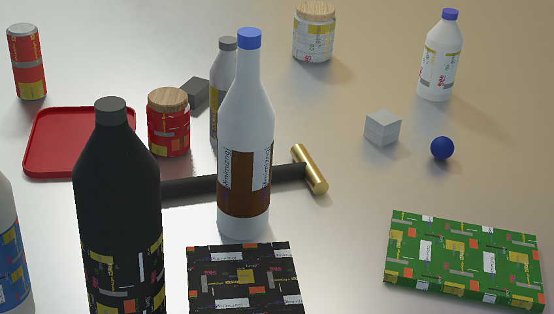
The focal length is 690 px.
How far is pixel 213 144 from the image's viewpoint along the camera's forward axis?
3.846 feet

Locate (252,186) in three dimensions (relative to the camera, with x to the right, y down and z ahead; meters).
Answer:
(-0.033, 0.040, 0.928)

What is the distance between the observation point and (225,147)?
2.959 ft

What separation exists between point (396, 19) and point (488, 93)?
1.266 feet

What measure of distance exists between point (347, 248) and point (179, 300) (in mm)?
250

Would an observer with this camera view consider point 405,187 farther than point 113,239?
Yes

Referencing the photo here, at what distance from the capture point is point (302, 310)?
33.80 inches

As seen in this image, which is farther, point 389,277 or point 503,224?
point 503,224

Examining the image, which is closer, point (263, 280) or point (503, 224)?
point (263, 280)

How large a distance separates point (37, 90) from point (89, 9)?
0.437 metres

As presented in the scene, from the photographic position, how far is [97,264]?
722 mm

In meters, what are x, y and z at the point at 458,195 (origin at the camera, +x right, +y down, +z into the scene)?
(0.288, 0.061, 1.096)

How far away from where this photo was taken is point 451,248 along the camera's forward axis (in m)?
0.966

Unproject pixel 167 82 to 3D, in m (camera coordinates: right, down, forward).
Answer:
(-0.214, -0.145, 1.350)

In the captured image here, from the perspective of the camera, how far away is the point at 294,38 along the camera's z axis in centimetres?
145.0

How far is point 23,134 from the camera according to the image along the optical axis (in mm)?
1170

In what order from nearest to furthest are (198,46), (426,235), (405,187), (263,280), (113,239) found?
(113,239)
(263,280)
(426,235)
(405,187)
(198,46)

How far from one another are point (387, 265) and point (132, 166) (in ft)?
1.346

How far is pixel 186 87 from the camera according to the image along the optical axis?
1275 mm

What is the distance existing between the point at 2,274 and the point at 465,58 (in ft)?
3.614

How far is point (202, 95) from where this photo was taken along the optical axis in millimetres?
1284

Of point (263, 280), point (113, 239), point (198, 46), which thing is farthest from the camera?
point (198, 46)

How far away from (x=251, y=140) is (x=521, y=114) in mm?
671
